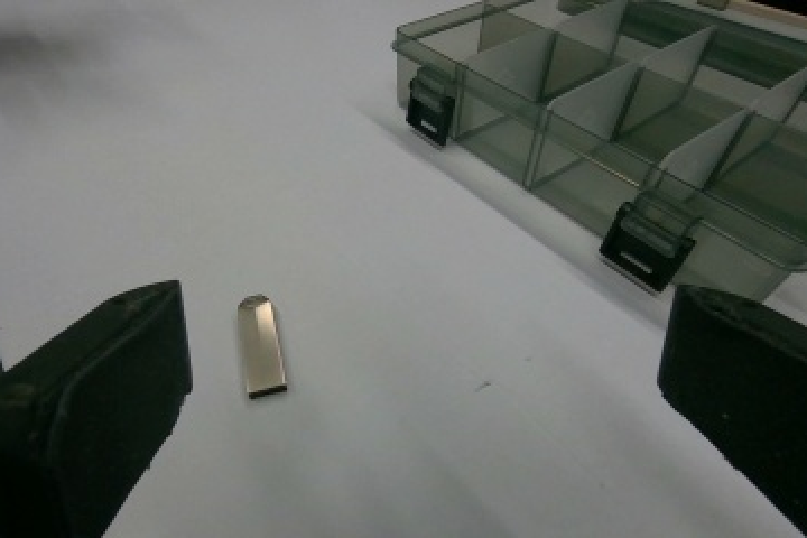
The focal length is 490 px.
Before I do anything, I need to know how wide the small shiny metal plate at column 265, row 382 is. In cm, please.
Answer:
~1.2 cm
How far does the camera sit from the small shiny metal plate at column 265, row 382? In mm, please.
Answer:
~154 mm
